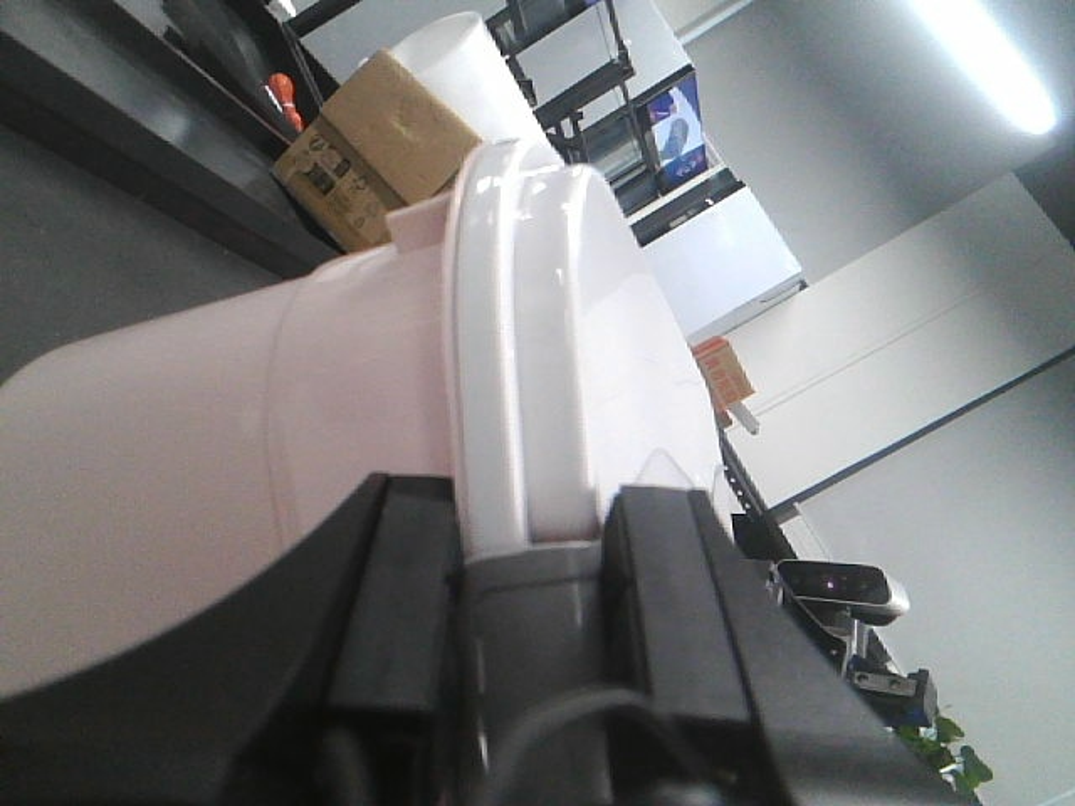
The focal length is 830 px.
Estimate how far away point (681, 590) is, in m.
0.089
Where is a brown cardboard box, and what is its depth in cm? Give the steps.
Pixel: (387, 146)
Opposite edges: (314, 217), (433, 98)
Size in the image = sqrt((433 - 314)^2 + (217 - 98)^2) = 168 px
True size: about 25.2 cm
Distance = focal length * true size / size in the image = 830 * 25.2 / 168 = 124.5 cm
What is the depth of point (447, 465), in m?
0.129
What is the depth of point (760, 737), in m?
0.070
